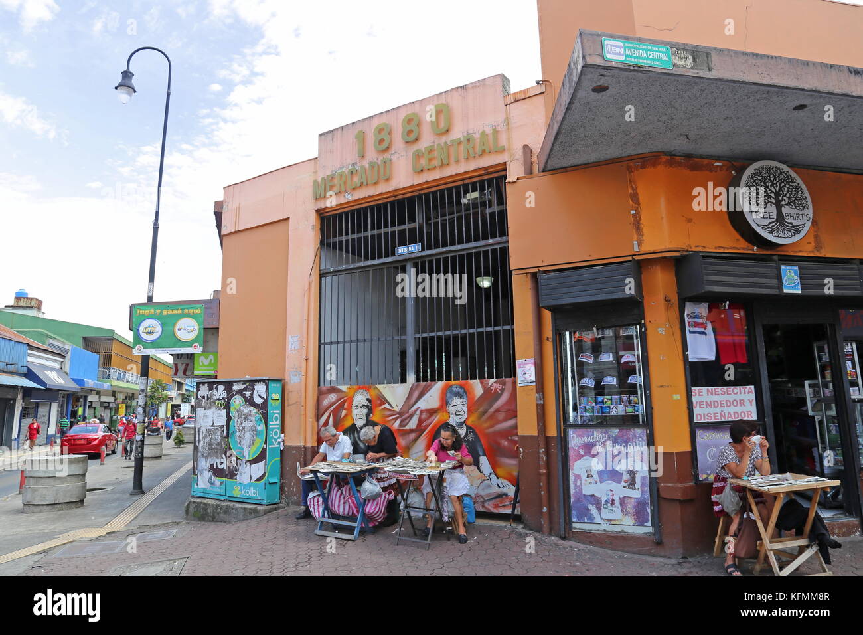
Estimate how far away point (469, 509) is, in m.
7.051
